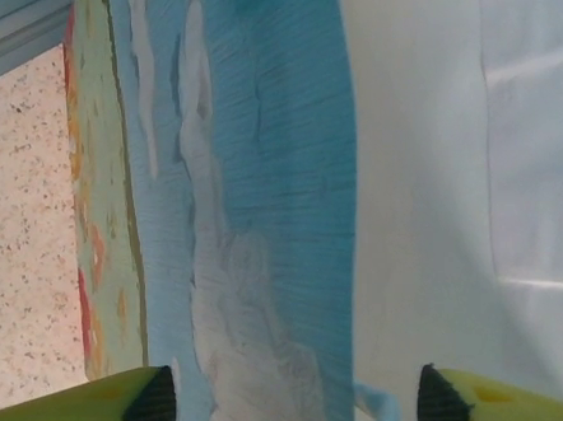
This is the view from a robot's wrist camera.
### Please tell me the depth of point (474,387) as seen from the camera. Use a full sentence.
The photo places point (474,387) at a depth of 7.9 centimetres.

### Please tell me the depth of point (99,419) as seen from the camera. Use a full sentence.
The photo places point (99,419) at a depth of 7.0 centimetres.

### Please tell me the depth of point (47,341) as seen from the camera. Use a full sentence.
The photo places point (47,341) at a depth of 29.6 centimetres.

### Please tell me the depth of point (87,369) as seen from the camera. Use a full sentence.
The photo places point (87,369) at a depth of 29.6 centimetres.

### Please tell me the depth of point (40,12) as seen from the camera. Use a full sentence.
The photo places point (40,12) at a depth of 30.1 centimetres.

